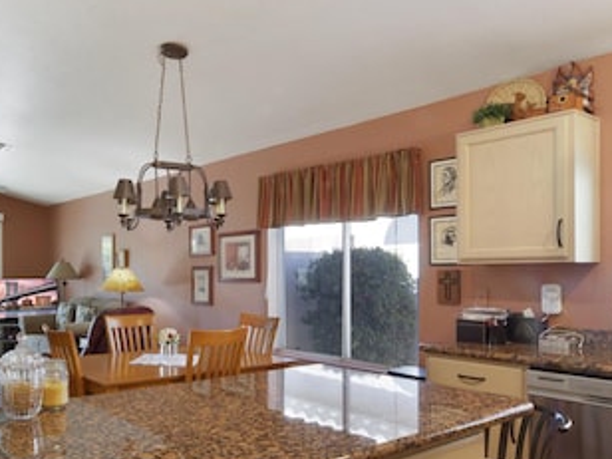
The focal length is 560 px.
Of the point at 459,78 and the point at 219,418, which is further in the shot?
the point at 459,78

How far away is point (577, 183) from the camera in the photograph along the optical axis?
3.06 m

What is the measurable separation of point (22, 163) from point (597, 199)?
240 inches

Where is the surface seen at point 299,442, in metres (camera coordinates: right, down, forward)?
(-0.02, 0.48, 1.24)

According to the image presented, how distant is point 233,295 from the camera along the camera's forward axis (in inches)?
208

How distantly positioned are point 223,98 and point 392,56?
1.31 m

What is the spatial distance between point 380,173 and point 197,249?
235 cm

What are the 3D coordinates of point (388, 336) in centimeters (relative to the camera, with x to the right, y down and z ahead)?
(56, 79, 424)

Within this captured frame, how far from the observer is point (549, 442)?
1.89m

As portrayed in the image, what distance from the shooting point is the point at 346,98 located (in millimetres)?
4036

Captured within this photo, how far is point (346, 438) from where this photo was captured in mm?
1281

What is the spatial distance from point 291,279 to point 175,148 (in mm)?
1701

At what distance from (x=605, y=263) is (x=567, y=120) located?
2.50 feet

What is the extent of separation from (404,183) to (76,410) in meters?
2.94

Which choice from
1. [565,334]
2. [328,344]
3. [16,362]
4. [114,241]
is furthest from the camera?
[114,241]

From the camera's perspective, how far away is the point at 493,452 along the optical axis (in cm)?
286

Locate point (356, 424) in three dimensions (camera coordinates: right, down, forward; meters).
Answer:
(0.12, 0.49, 1.41)

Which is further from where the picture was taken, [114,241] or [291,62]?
[114,241]

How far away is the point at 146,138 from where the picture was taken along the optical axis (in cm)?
508

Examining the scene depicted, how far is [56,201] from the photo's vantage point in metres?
8.58

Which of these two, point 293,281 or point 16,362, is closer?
point 16,362

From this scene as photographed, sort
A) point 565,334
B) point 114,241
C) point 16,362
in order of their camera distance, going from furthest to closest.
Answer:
1. point 114,241
2. point 565,334
3. point 16,362

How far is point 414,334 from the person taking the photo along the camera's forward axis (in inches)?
160
